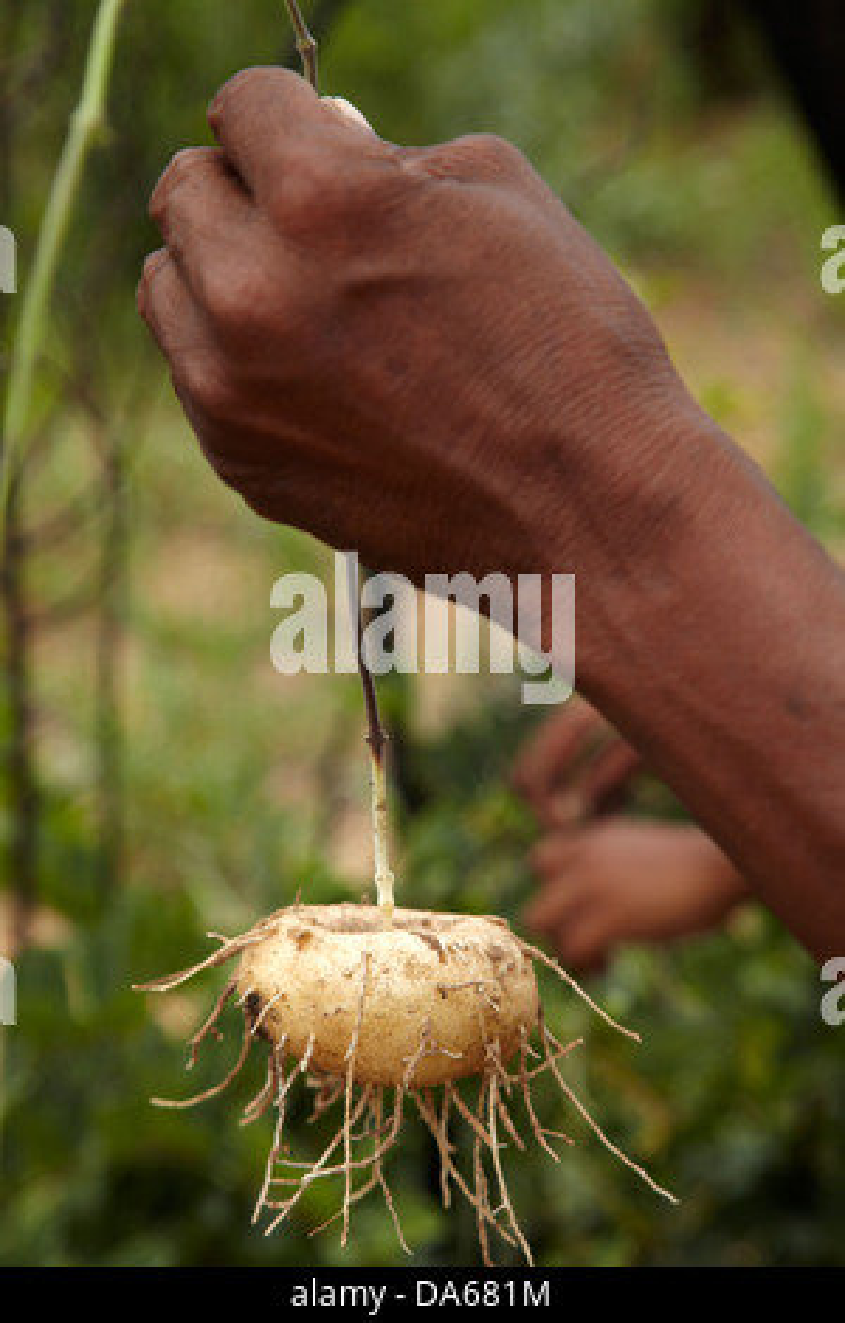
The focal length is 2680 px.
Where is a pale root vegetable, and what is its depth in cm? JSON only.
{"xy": [392, 1051], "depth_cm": 52.7}
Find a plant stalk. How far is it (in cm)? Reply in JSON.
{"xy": [373, 758], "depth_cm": 51.0}
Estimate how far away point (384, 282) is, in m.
0.49
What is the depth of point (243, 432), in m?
0.50
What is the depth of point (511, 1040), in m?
0.55
